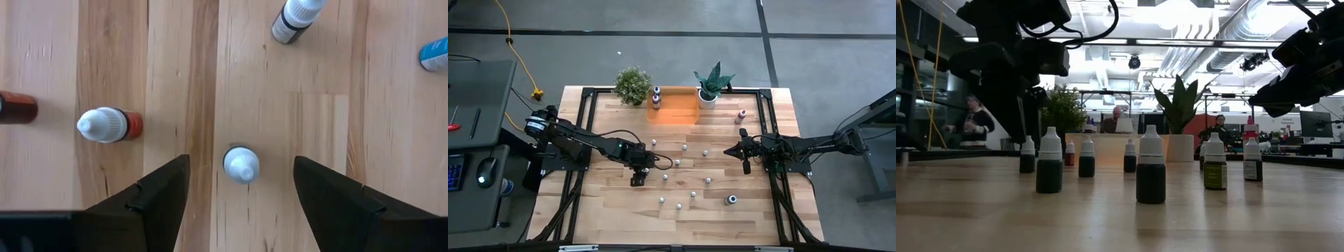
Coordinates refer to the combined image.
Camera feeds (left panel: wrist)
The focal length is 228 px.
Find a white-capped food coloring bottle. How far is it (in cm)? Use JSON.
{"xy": [241, 166], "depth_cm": 10.3}
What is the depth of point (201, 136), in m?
0.14
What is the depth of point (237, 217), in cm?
14.4
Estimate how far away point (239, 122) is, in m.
0.14
